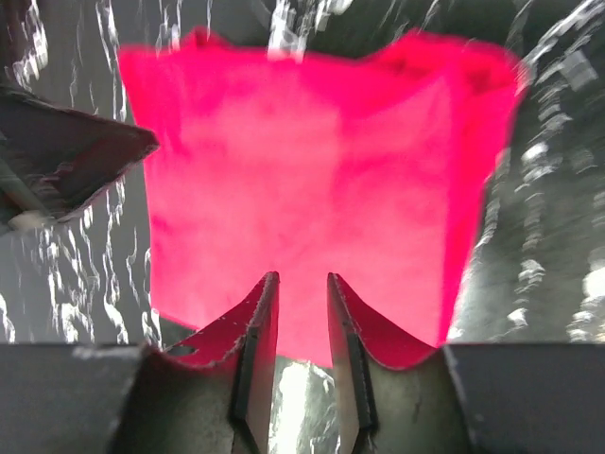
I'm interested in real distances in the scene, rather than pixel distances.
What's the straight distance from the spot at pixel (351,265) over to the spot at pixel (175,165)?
They're about 5.9 inches apart.
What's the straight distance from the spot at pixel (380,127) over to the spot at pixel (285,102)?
They're about 2.4 inches apart.
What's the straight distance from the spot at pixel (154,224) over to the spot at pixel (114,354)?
They're about 11.4 inches apart.
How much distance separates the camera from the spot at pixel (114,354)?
It's roughly 1.3 inches from the lens.
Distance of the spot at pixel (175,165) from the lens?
About 10.8 inches.
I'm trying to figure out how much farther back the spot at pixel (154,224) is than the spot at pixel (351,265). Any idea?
My estimate is 2.9 inches.
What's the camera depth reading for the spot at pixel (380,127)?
That's 7.9 inches.
